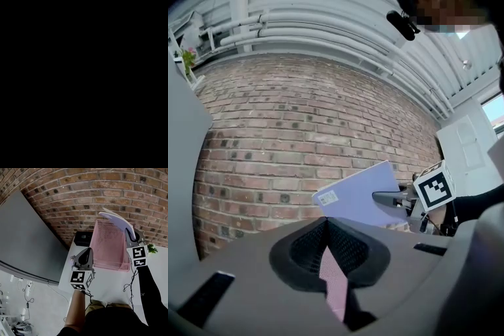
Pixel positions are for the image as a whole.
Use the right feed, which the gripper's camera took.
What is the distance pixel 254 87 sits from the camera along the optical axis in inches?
16.30

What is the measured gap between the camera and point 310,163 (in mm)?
432

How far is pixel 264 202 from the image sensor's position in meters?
0.331

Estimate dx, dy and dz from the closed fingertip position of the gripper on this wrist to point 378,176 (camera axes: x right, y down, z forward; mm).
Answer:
(111, -32, 141)

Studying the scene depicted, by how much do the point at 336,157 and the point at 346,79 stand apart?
762 millimetres

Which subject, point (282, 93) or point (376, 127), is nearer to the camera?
point (282, 93)

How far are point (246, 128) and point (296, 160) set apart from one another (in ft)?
1.039

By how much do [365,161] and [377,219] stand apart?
342mm

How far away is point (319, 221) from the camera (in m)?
0.093

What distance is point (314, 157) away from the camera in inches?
17.57

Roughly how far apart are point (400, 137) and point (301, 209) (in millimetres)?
853

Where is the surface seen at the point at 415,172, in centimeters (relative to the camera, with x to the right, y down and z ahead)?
(65.6, 3.4, 70.2)

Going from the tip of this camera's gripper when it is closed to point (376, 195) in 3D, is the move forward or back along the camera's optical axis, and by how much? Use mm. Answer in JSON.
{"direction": "forward", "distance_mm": 135}

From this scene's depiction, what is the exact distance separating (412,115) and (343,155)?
1.166m

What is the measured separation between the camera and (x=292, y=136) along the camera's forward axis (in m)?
0.433

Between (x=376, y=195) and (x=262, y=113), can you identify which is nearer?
(x=376, y=195)

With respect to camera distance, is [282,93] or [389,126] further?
[389,126]

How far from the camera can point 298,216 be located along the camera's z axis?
365 millimetres

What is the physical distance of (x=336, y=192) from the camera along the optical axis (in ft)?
0.940

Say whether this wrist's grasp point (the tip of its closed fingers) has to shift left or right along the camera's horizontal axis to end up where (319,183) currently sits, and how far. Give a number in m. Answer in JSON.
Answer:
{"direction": "left", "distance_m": 0.074}

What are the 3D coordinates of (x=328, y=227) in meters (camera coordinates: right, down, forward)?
(-0.007, 0.064, 0.097)

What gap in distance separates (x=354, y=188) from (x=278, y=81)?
2.669ft

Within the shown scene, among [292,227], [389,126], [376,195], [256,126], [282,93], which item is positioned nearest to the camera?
[292,227]

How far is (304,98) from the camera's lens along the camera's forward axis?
507mm

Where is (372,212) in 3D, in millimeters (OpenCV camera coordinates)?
(102, 124, 254)

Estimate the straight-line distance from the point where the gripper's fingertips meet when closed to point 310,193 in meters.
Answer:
0.318

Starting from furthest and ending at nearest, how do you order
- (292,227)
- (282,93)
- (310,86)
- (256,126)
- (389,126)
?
1. (389,126)
2. (310,86)
3. (282,93)
4. (256,126)
5. (292,227)
